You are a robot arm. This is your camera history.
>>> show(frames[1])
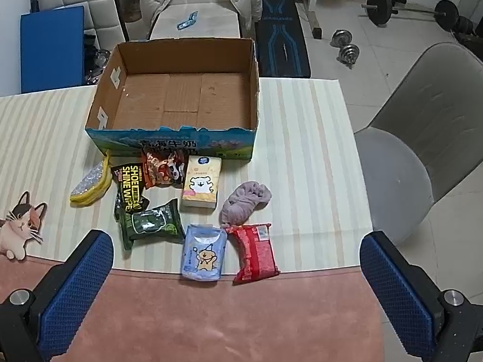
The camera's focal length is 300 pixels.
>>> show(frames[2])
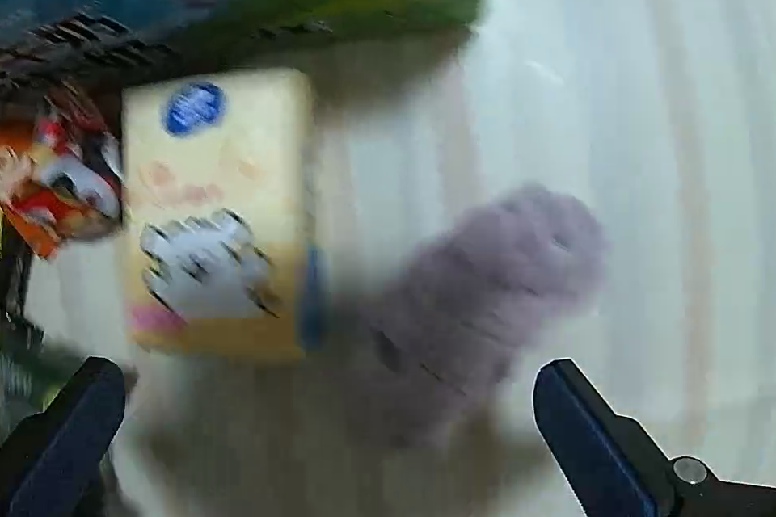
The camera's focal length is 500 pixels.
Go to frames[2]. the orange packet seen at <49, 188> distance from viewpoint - 16.6cm
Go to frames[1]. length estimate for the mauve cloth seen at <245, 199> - 10.5cm
